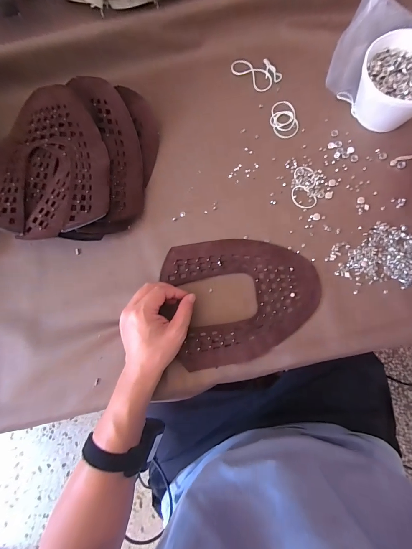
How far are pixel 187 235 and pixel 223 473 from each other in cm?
35.8

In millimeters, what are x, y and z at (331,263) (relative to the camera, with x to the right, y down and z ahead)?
(197, -17, 415)

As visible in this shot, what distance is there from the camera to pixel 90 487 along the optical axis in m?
0.335

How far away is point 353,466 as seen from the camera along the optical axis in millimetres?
372

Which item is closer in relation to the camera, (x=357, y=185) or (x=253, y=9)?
(x=357, y=185)

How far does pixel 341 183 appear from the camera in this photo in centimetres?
44.1

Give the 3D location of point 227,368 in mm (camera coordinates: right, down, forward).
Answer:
(33, 141, 397)

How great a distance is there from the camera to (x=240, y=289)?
419mm

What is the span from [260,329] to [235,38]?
1.771 feet

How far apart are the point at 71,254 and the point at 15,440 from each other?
0.980 metres

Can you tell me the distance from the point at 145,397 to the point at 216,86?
1.735 feet

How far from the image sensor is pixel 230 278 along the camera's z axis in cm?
42.3

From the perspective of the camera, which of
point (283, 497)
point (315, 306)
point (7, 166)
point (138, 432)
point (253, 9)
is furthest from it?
point (253, 9)

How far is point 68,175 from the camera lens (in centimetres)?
43.9

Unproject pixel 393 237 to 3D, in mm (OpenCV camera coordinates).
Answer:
(295, -58, 413)

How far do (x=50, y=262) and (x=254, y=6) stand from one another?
0.570 meters

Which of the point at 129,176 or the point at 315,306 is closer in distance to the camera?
the point at 315,306

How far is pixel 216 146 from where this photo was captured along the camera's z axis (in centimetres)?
47.8

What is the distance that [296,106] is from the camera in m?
0.477

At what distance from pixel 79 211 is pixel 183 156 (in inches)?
7.70

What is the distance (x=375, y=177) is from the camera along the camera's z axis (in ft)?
1.437

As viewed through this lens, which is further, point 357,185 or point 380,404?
point 380,404

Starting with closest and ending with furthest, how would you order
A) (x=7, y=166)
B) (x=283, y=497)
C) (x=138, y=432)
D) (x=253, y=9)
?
(x=283, y=497)
(x=138, y=432)
(x=7, y=166)
(x=253, y=9)
